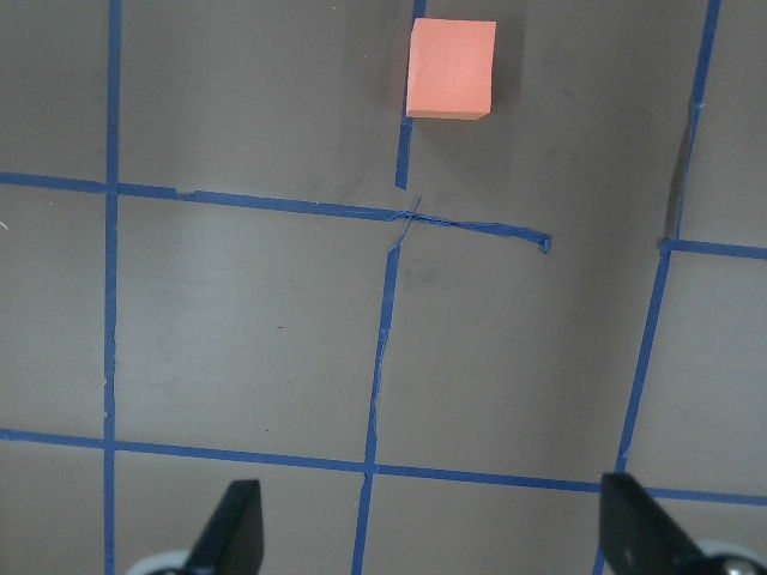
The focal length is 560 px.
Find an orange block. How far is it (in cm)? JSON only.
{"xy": [451, 50], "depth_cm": 40.0}
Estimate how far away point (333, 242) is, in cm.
48.3
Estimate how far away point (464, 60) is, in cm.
40.1
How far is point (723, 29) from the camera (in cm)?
45.1
